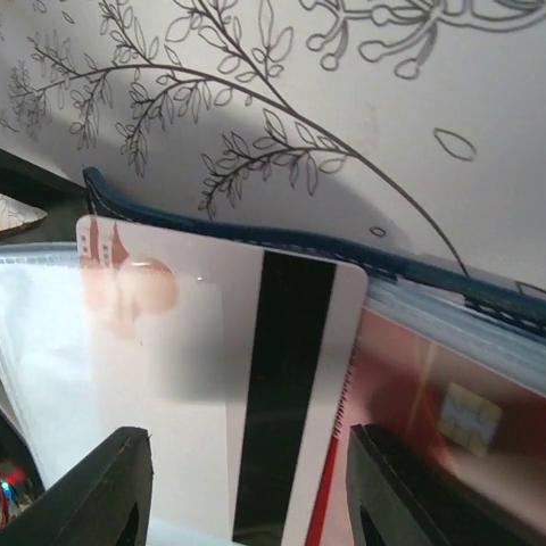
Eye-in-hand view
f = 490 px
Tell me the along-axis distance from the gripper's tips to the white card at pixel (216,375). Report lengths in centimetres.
1.3 centimetres.
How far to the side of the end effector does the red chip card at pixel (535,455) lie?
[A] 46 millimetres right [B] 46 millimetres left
[A] 46 millimetres right
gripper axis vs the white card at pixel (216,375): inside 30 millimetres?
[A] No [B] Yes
[B] Yes
